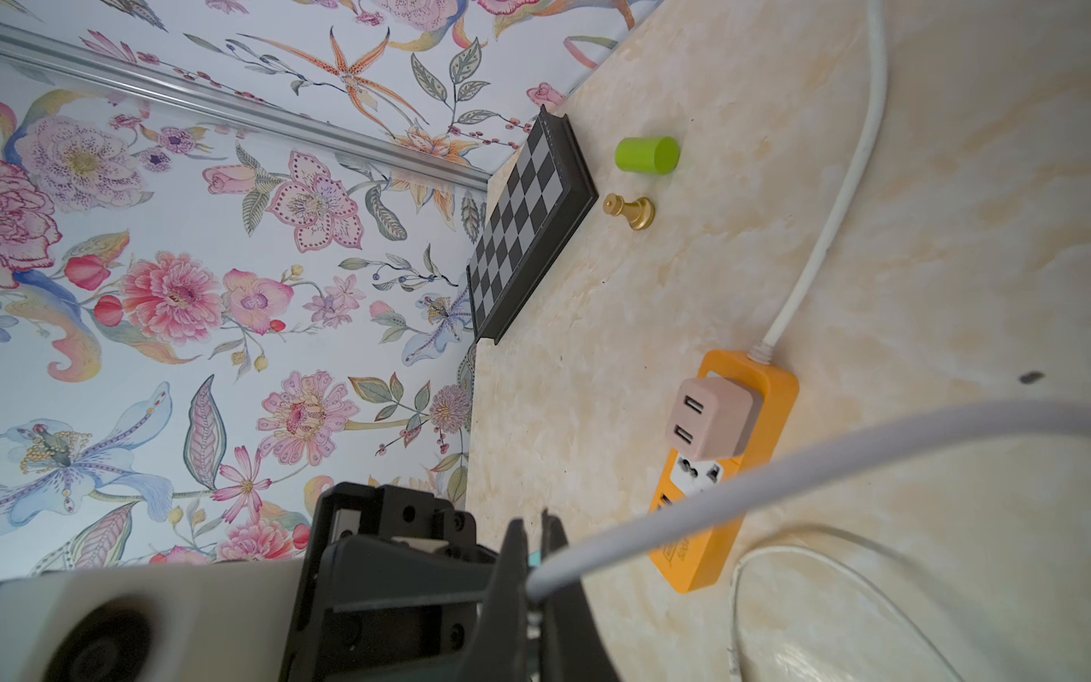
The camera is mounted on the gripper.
Any idea how wide the pink adapter near [708, 423] is? Answer in centimeters. No need to be exact. Just the number. Answer: 5
